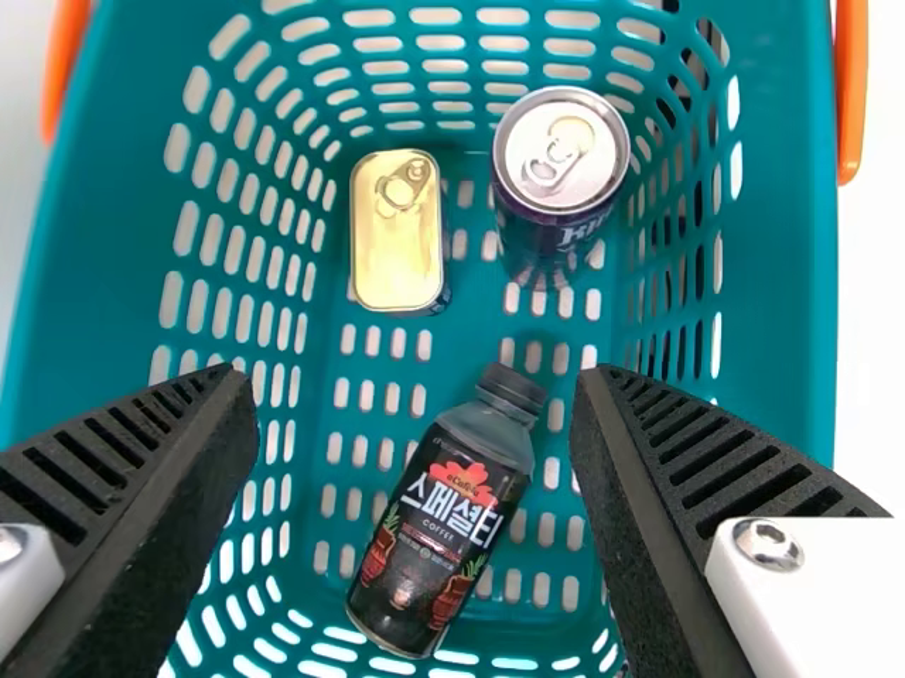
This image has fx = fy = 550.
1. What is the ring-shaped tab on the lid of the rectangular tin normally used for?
It is pulled to peel the lid open.
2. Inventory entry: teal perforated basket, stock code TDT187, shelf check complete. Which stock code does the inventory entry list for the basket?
The basket's stock code is TDT187.
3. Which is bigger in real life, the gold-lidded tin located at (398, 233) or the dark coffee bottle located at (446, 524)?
dark coffee bottle
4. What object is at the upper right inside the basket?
A dark drink can with a silver top
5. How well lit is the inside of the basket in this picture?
It is brightly and fairly evenly lit, so the items are easy to see.
